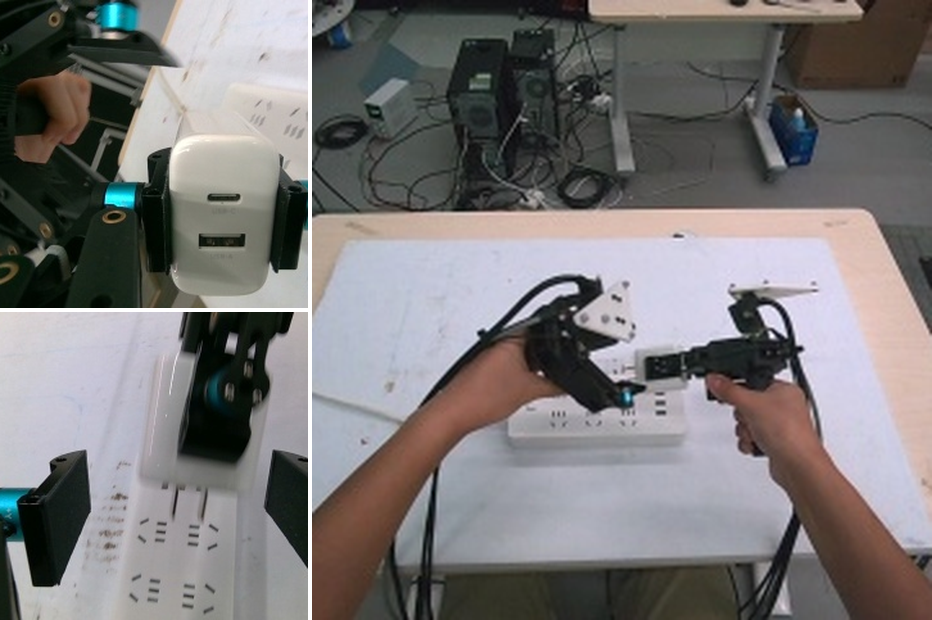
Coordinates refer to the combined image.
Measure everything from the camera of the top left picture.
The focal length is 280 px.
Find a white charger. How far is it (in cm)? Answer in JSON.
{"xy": [223, 214], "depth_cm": 8.1}
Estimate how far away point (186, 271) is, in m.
0.086
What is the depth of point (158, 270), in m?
0.084
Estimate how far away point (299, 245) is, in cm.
8.1
